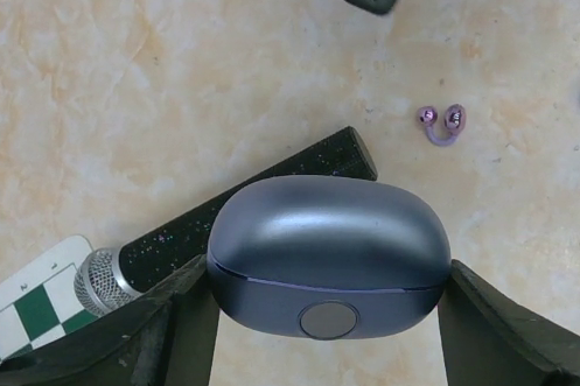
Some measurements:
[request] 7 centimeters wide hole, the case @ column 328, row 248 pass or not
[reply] Yes
